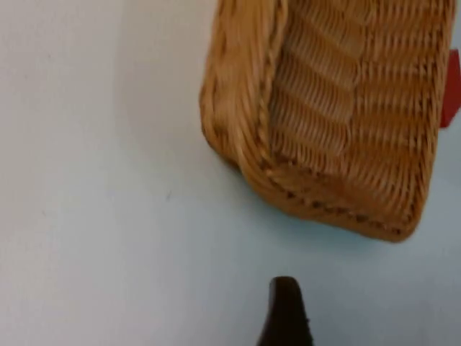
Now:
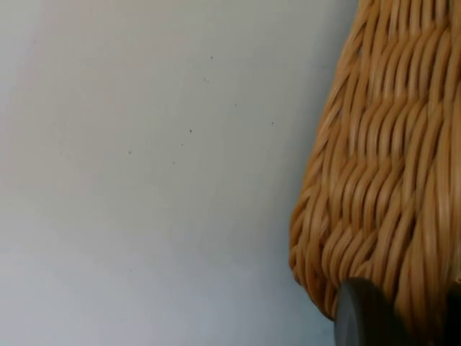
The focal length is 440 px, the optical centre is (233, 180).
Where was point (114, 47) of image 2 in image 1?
out of view
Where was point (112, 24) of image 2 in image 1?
out of view
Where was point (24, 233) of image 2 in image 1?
[71, 25]
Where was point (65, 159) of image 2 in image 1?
out of view
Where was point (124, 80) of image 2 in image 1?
out of view
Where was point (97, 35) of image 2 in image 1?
out of view
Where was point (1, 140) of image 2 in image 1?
out of view
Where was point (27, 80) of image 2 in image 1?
out of view
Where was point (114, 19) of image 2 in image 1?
out of view
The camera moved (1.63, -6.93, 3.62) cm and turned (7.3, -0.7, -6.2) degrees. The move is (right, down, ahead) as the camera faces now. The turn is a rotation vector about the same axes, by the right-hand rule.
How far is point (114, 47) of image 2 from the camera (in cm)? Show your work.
Match in image 1: out of view, so can't triangulate
Depth ≈ 18.5 cm
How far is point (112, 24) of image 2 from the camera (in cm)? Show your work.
Match in image 1: out of view, so can't triangulate
Depth ≈ 18.4 cm
